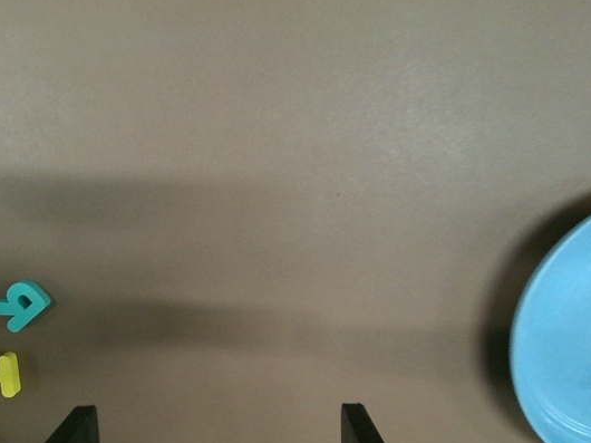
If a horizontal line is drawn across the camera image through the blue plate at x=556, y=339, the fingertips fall below it.
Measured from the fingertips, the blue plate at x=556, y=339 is 24.3 cm away.
